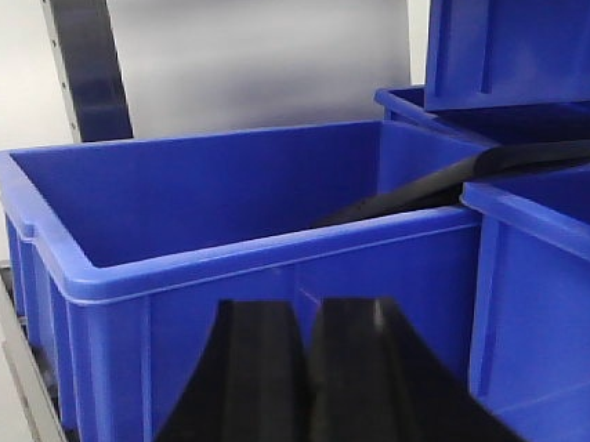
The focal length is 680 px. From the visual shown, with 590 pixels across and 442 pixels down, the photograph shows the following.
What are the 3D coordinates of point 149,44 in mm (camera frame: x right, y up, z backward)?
(-175, 213, -810)

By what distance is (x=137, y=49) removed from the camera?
0.804 metres

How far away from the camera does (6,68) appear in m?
0.752

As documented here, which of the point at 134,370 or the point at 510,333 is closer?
the point at 134,370

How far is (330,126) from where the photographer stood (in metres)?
0.787

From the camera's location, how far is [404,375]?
0.309ft

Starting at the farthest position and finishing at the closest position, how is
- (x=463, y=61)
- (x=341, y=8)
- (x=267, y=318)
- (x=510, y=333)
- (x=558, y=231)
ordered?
1. (x=341, y=8)
2. (x=463, y=61)
3. (x=510, y=333)
4. (x=558, y=231)
5. (x=267, y=318)

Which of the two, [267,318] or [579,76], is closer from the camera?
[267,318]

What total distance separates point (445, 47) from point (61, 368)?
20.53 inches

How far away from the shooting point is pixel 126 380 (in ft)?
1.347

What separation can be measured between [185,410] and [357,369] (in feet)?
0.078

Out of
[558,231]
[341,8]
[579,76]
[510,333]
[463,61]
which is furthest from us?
[341,8]

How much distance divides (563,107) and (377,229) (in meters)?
0.311

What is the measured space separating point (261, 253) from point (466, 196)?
0.500 feet

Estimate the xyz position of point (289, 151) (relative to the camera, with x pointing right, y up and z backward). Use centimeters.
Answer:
(-0.6, 7.9, -76.7)

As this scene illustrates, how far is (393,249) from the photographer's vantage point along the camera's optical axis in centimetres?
47.1

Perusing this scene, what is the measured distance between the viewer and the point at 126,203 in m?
0.691

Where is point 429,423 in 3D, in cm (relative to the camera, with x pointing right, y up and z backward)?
(1.6, -2.4, -8.3)

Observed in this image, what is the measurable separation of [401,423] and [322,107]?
0.870m

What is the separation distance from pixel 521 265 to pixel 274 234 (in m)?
0.374

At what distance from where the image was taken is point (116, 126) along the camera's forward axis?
0.713 meters

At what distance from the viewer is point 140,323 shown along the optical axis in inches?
15.58

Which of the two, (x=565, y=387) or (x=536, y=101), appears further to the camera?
(x=536, y=101)
